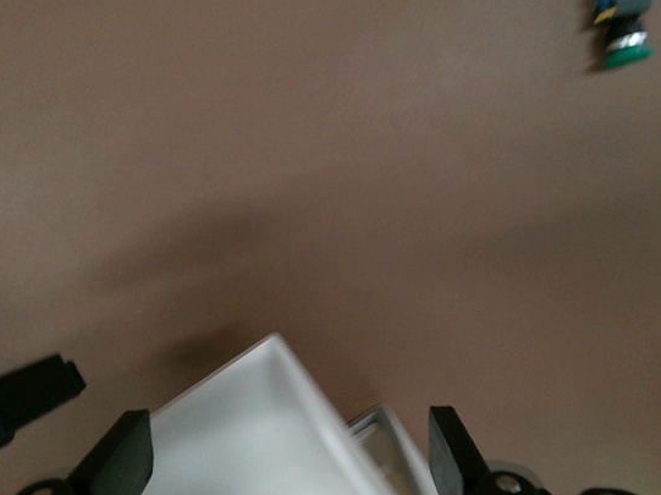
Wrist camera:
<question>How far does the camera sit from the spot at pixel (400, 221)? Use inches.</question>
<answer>17.7</answer>
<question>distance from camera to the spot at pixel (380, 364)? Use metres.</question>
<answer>0.474</answer>
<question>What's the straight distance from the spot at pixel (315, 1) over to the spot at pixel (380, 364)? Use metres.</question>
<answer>0.344</answer>
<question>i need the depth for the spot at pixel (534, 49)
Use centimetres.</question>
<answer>43.2</answer>
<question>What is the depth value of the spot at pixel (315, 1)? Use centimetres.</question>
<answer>41.0</answer>
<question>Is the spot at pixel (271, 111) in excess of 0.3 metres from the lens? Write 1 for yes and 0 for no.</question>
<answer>1</answer>
